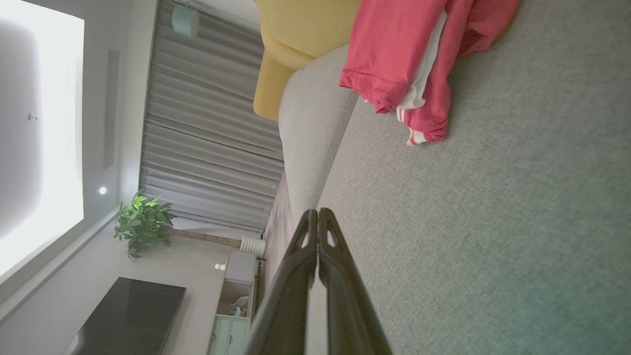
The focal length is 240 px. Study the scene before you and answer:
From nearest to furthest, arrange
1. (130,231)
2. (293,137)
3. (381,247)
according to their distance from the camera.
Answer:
(381,247)
(293,137)
(130,231)

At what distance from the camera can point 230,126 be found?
136.97 inches

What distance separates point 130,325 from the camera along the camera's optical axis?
2.138m

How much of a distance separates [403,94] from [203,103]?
146.40 inches

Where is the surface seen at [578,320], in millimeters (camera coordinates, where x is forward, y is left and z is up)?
(86, -100, -47)

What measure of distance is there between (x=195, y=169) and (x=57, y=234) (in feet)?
5.663

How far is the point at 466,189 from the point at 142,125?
4.092 metres

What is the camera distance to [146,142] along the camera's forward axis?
3404 mm

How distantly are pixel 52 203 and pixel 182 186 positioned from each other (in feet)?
4.990

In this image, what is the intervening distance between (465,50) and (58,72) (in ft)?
10.719

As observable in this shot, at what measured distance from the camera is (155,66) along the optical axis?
3.040m

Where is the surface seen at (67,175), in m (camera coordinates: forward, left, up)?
(2.507, 2.680, 0.235)

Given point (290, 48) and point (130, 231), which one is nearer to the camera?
point (290, 48)

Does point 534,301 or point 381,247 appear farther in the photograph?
point 381,247

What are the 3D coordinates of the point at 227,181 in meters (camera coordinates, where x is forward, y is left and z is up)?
(3.817, 1.386, 0.242)

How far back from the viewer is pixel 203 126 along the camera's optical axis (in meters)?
3.427

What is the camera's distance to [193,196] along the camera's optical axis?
3832 mm

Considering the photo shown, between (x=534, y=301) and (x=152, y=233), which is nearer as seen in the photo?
(x=534, y=301)

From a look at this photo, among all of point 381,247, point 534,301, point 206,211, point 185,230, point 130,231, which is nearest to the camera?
point 534,301

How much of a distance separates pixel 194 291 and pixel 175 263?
0.508 meters

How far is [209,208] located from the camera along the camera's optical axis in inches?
155.86

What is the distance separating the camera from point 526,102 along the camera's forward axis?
12.1cm

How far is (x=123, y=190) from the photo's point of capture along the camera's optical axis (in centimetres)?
356.6
